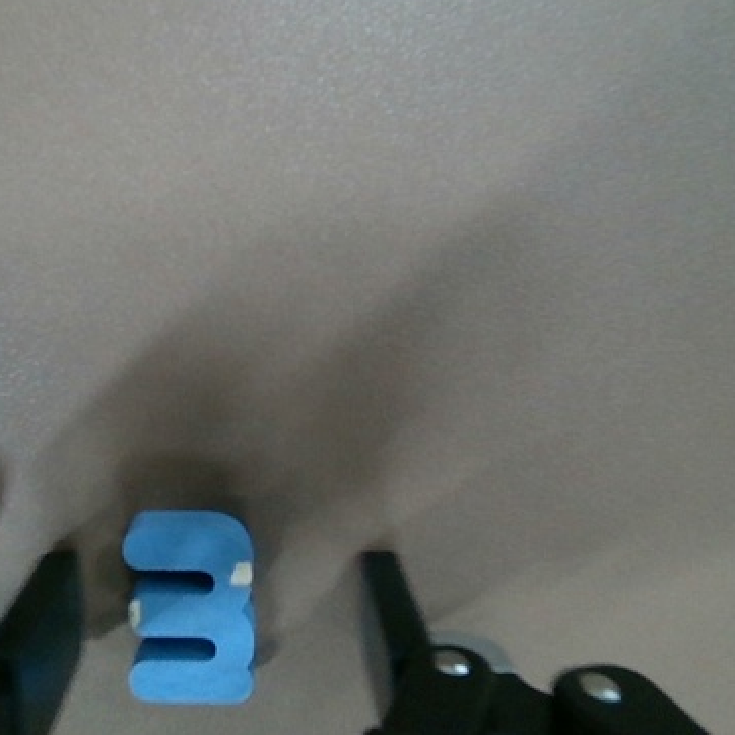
The blue letter at (193, 604) would end up on which side, left or right, if the picture were turned through 180°?
[A] left
[B] right
B
If the image were mistakenly rotated 180 degrees, which side of centre would the blue letter at (193, 604) land on, right or left?
[A] right
[B] left
A
